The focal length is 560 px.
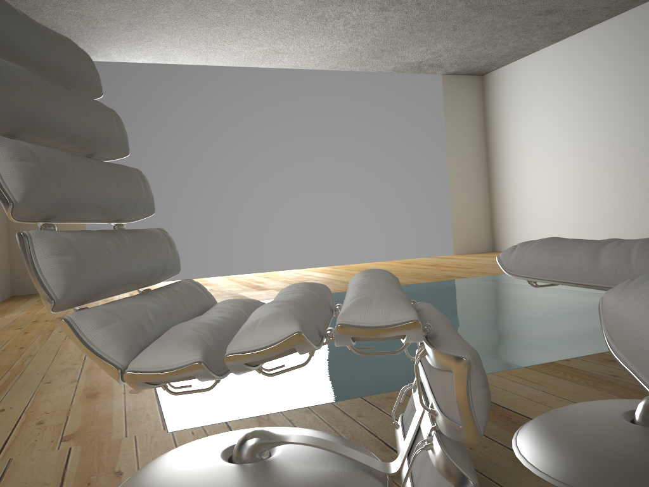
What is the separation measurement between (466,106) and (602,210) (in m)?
2.46

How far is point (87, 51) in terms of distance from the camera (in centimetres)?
575

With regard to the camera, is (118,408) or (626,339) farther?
(118,408)

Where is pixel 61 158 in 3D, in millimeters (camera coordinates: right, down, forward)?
(-451, -117, 961)

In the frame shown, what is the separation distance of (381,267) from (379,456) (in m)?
5.06

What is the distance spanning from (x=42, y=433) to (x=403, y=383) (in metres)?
1.02

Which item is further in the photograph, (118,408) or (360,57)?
(360,57)

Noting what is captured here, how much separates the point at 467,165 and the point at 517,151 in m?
0.71

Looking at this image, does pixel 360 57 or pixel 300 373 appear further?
pixel 360 57

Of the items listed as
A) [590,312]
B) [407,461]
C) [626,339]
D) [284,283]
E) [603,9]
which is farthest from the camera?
[603,9]

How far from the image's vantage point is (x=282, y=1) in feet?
15.8

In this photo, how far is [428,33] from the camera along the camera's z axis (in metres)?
5.91

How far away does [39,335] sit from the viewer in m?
3.12

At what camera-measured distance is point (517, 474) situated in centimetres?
107

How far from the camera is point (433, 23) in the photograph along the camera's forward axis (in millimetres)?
5617

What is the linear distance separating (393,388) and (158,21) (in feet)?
14.7

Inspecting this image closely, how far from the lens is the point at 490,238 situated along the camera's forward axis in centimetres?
783

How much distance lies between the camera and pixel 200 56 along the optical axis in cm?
617

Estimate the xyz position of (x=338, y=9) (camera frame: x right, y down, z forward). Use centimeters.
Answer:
(13, -196, 509)

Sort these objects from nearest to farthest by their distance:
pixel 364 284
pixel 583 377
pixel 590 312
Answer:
pixel 364 284
pixel 583 377
pixel 590 312

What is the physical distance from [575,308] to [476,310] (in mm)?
480

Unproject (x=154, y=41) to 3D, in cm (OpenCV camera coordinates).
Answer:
(-170, -184, 560)

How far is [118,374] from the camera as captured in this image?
0.82 meters
